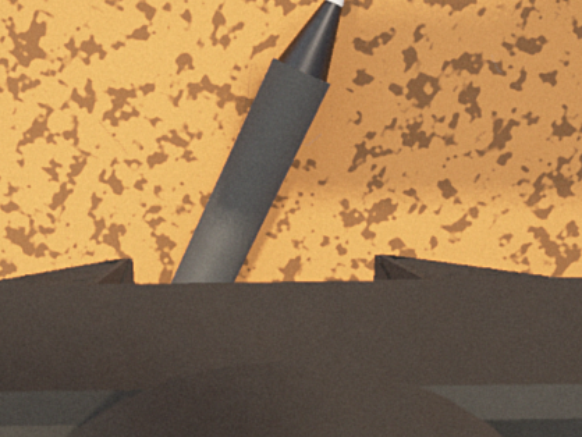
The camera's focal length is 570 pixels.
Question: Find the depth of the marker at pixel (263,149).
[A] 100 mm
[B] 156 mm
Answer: [B]

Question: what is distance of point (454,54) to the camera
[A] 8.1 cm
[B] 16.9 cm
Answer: [B]

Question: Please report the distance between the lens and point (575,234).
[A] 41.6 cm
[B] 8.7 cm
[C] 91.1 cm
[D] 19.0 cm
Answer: [D]

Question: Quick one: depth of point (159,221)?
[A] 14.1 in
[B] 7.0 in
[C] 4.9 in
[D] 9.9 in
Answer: [B]

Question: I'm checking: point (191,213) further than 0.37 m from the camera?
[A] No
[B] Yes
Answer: [A]

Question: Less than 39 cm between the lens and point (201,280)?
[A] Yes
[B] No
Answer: [A]

